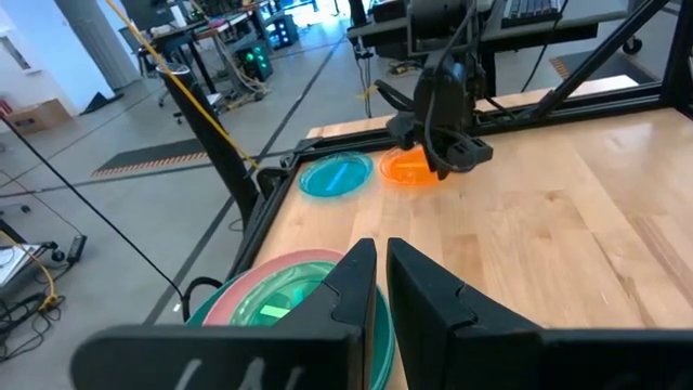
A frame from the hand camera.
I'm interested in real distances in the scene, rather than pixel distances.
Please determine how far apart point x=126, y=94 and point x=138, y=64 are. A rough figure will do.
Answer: 2 ft
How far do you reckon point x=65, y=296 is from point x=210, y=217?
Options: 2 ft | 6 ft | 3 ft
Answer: 3 ft
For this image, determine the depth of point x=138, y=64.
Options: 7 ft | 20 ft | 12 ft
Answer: 20 ft
